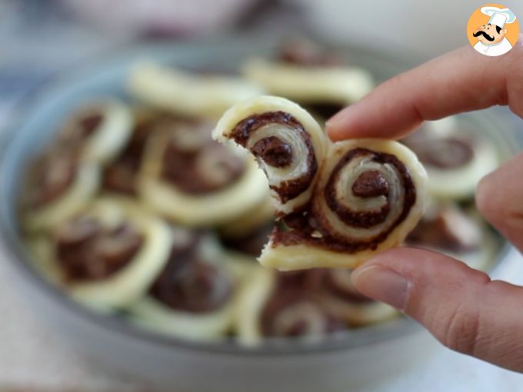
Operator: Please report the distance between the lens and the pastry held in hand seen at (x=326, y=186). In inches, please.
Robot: 9.9 inches
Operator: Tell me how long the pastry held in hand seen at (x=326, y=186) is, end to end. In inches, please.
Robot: 2.0 inches
